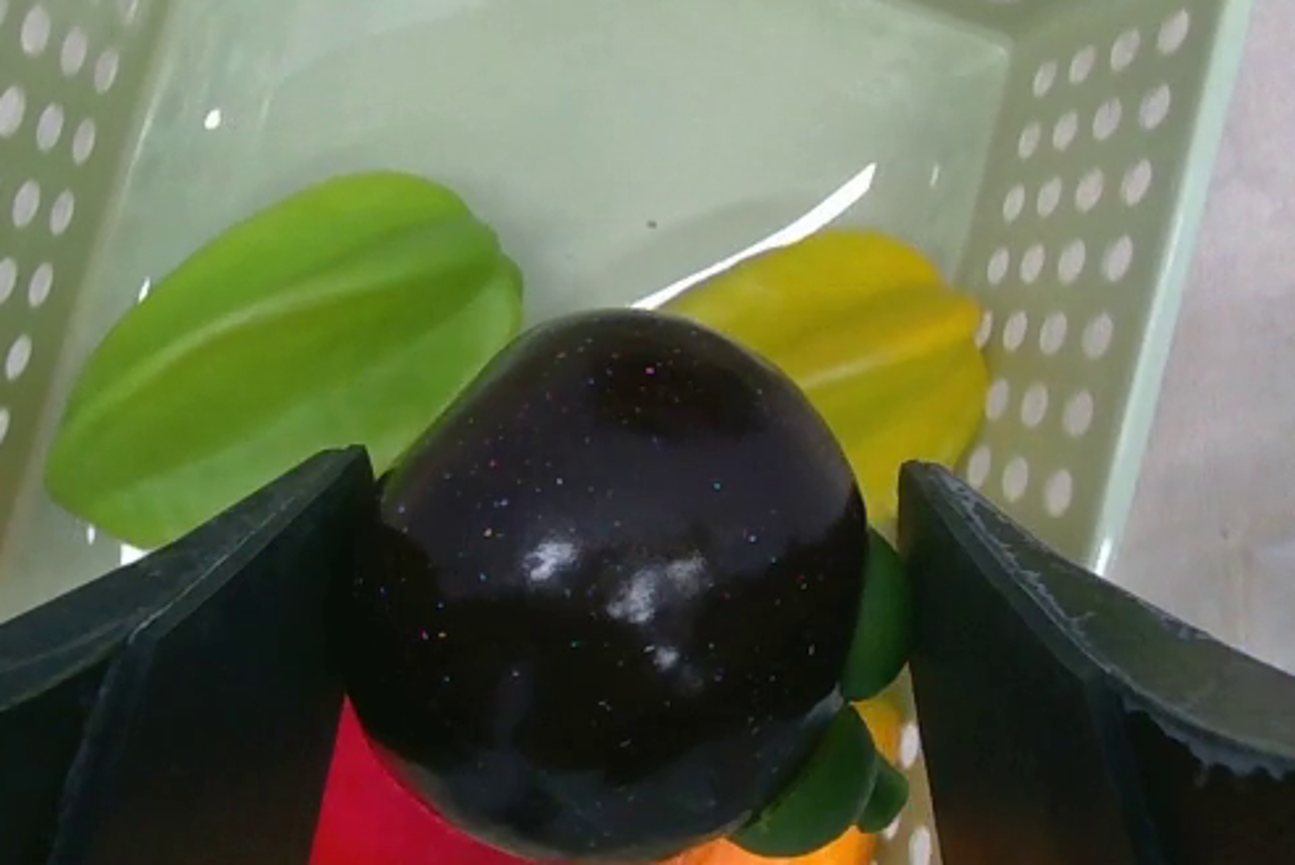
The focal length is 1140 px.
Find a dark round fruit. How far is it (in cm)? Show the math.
Pixel: (618, 445)
Endpoints: (426, 801), (803, 398)
Size in the image = sqrt((803 - 426)**2 + (801 - 398)**2) = 552 px
Physical size ~ 5.6 cm
Distance = focal length * physical size / size in the image = 1140 * 5.6 / 552 = 11.6 cm
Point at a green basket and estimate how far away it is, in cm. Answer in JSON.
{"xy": [1115, 185], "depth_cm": 21.7}
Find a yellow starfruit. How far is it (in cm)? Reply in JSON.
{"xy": [849, 329], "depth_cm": 21.7}
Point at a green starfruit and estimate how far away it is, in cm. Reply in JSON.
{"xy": [285, 340], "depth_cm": 20.0}
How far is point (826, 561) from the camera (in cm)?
11.4
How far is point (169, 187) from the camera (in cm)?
24.7
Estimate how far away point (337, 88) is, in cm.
25.3
